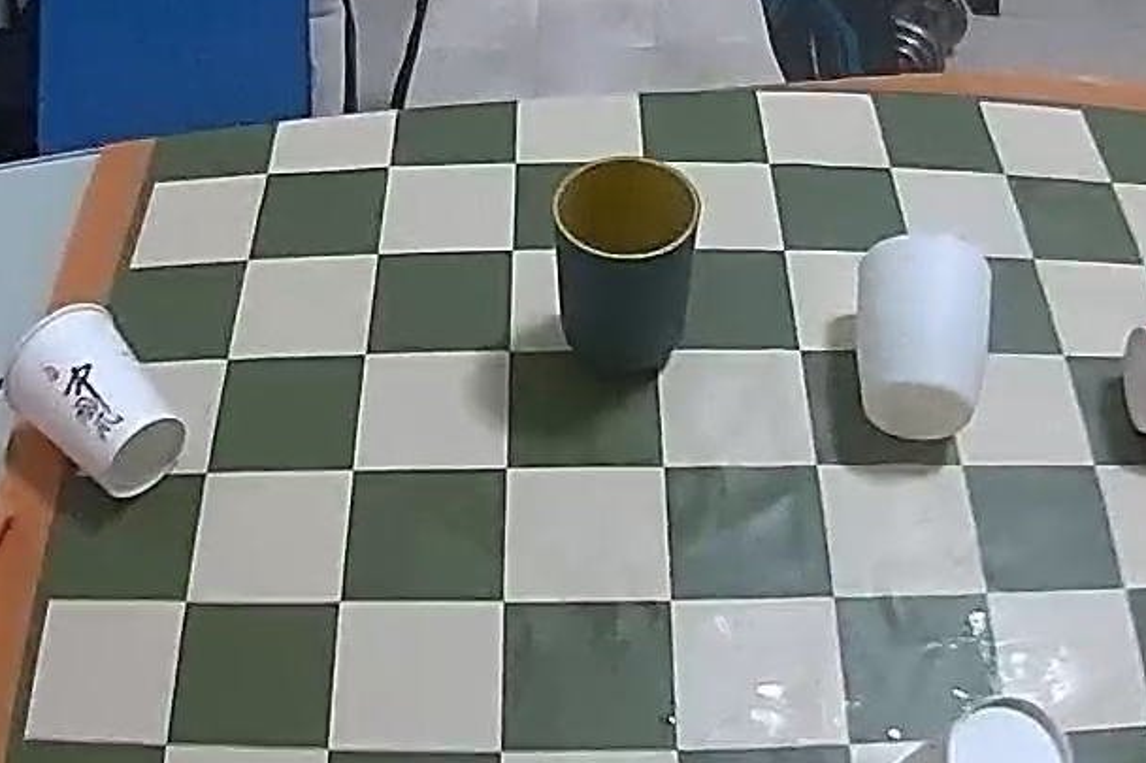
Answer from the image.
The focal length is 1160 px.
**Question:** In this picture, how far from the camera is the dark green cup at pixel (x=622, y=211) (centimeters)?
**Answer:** 56.8 cm

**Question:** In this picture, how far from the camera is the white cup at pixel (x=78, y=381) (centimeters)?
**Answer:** 54.7 cm

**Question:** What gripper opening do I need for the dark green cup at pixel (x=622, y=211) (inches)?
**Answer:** 2.5 in

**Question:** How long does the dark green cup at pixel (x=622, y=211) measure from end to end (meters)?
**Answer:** 0.114 m

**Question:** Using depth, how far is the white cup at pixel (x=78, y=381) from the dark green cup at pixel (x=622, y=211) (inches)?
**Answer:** 11.4 in

